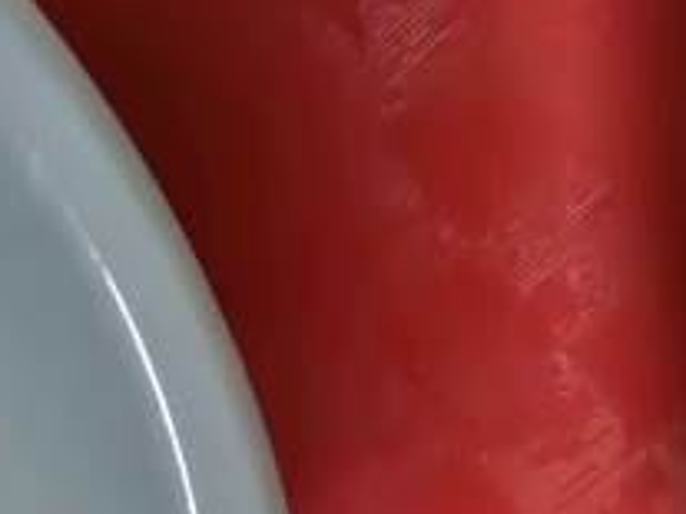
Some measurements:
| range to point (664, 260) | 0.097 m. |
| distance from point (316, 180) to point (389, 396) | 0.021 m. |
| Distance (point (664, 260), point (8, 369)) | 0.061 m. |
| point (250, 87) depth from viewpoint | 0.099 m. |
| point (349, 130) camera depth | 0.098 m. |
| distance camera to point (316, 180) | 0.099 m. |
